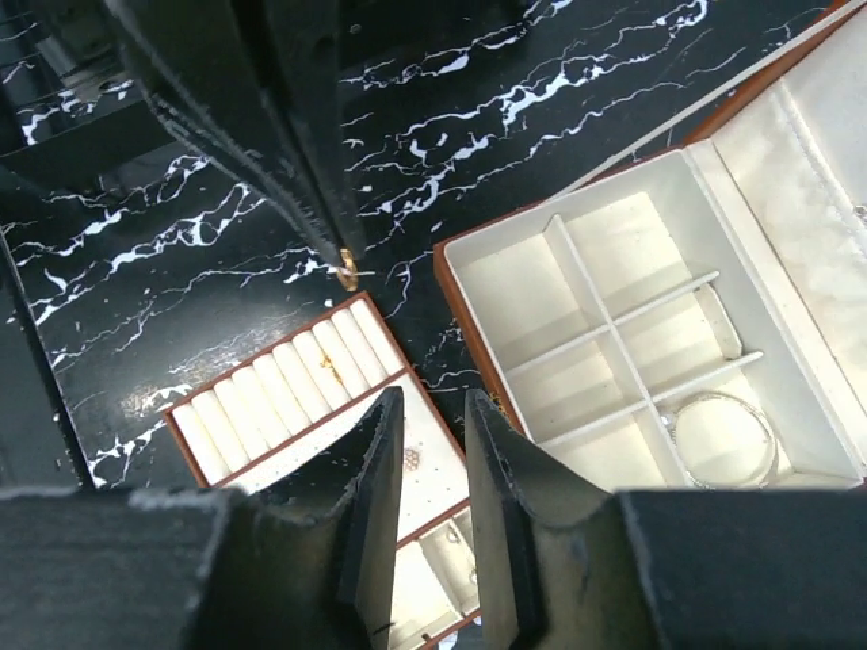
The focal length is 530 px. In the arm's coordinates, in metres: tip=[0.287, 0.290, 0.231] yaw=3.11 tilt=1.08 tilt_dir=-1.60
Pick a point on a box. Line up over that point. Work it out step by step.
Box: at (660, 321)
Going straight down, the gripper lands at: (437, 426)
Error right in the image ≈ 0.156 m
Error up in the image ≈ 0.071 m
Image right, in the arm's axes = (cos(yaw), sin(yaw)) = (cos(3.11), sin(3.11)) = (-1.000, 0.032)
Image up, in the arm's axes = (-sin(yaw), cos(yaw)) = (-0.032, -1.000)
Move = error right × image right + error up × image up = 0.156 × (-1.000, 0.032) + 0.071 × (-0.032, -1.000) = (-0.158, -0.066) m
Target = tip + move = (0.287, 0.290) + (-0.158, -0.066) = (0.129, 0.224) m
Length of the move = √((-0.158)² + (-0.066)²) = 0.171 m
Lined up to begin with (within 0.02 m)? 0.171 ≥ 0.02, so no
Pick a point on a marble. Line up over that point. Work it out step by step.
Marble: at (160, 280)
Going straight down, the gripper lands at: (437, 426)
Error right in the image ≈ -0.200 m
Error up in the image ≈ 0.106 m
Image right, in the arm's axes = (cos(yaw), sin(yaw)) = (cos(3.11), sin(3.11)) = (-1.000, 0.032)
Image up, in the arm's axes = (-sin(yaw), cos(yaw)) = (-0.032, -1.000)
Move = error right × image right + error up × image up = -0.200 × (-1.000, 0.032) + 0.106 × (-0.032, -1.000) = (0.197, -0.112) m
Target = tip + move = (0.287, 0.290) + (0.197, -0.112) = (0.484, 0.178) m
Length of the move = √(0.197² + (-0.112)²) = 0.227 m
Lined up to begin with (within 0.02 m)? 0.227 ≥ 0.02, so no
